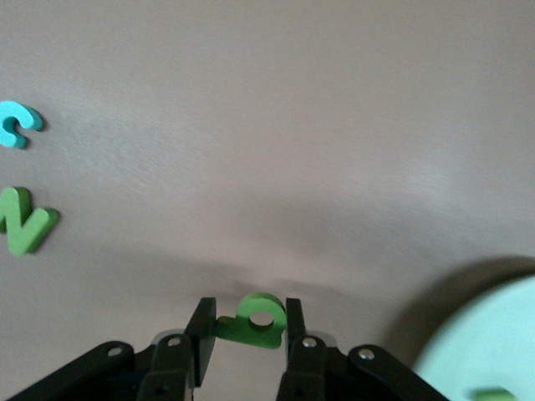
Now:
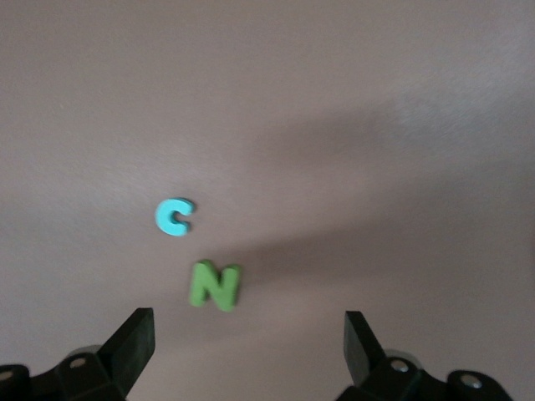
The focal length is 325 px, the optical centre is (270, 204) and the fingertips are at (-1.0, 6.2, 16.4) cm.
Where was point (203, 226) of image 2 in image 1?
[42, 152]
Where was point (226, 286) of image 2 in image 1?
[27, 228]
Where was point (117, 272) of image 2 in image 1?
out of view
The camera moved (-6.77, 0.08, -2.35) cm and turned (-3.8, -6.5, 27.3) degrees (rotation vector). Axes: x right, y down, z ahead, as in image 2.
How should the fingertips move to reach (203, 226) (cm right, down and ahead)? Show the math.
Match in image 1: (42, 152)
Lens distortion: small
Corrected for the turn = (42, 152) rotated by (3.8, 6.5, -27.3) degrees = (88, 230)
Parallax in x = 88 - 203 = -115 px
Pixels from centre = 88 - 270 = -182 px
Depth = (focal length · move right - pixels from centre · move ahead) / parallax = (325 · (-6.77) - (-182) · (-2.35)) / (-115) = (-2200.25 - 427.7) / (-115) = -2627.95 / (-115) = 22.9 cm
Right of the camera = (x - centre x) · depth / focal length = (203 - 270) · 22.9 / 325 = -4.7 cm
Down from the camera = (y - centre y) · depth / focal length = (226 - 204) · 22.9 / 325 = 1.6 cm
Offset = (right, down, depth) - fingertips = (-4.7, 1.6, 22.9) - (-1.0, 6.2, 16.4) = (-3.7, -4.6, 6.5) cm
Between the fingers? no
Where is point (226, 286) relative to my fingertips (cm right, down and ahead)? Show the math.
Match in image 1: (27, 228)
Lens distortion: small
Corrected for the turn = (27, 228) rotated by (3.8, 6.5, -27.3) degrees = (111, 298)
Parallax in x = 111 - 226 = -115 px
Pixels from centre = 111 - 270 = -159 px
Depth = (focal length · move right - pixels from centre · move ahead) / parallax = (325 · (-6.77) - (-159) · (-2.35)) / (-115) = (-2200.25 - 373.65) / (-115) = -2573.9 / (-115) = 22.4 cm
Right of the camera = (x - centre x) · depth / focal length = (226 - 270) · 22.4 / 325 = -3.0 cm
Down from the camera = (y - centre y) · depth / focal length = (286 - 204) · 22.4 / 325 = 5.7 cm
Offset = (right, down, depth) - fingertips = (-3.0, 5.7, 22.4) - (-1.0, 6.2, 16.4) = (-2.0, -0.5, 6.0) cm
Between the fingers? no
